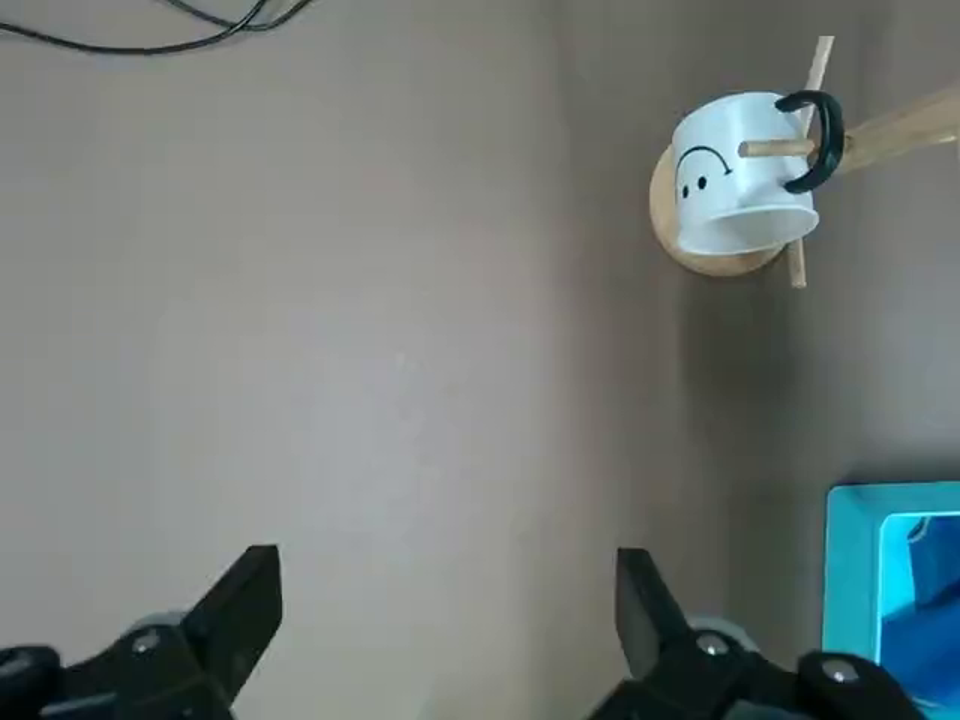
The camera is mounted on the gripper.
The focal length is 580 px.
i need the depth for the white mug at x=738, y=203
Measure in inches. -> About 14.9 in
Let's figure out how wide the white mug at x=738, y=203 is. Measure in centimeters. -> About 10.0 cm
